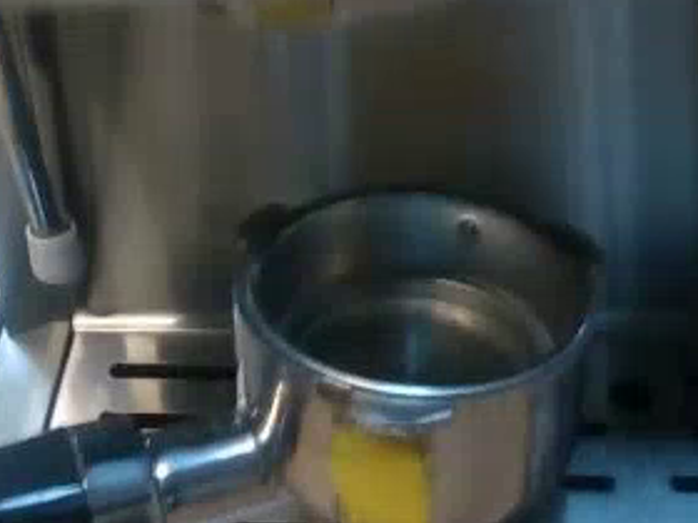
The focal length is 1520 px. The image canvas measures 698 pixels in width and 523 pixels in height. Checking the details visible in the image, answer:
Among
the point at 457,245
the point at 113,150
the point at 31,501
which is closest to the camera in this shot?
the point at 31,501

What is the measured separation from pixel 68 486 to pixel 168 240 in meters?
0.134

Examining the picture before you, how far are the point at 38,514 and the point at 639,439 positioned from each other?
6.17 inches

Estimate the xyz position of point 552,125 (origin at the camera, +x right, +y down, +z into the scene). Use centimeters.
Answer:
(4.5, -3.0, 34.3)

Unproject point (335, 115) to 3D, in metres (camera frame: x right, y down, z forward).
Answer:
(-0.003, -0.033, 0.345)

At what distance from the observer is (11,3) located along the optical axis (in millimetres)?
199

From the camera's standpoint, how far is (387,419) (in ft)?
0.819

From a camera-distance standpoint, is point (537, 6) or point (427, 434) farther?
point (537, 6)

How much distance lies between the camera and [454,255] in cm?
30.8

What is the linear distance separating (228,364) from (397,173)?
6.7cm

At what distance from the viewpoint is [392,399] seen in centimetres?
24.7

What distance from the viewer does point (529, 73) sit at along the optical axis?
13.14 inches

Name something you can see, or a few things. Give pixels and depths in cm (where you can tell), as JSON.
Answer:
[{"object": "metal holder", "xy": [420, 369]}, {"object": "steam wand", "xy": [21, 170], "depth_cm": 35.5}]

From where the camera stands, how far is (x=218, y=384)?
1.227 feet

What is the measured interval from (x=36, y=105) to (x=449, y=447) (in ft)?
0.476

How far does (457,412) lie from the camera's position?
24.9 cm

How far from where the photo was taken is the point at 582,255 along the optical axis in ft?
0.952

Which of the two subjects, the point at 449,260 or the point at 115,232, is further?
the point at 115,232
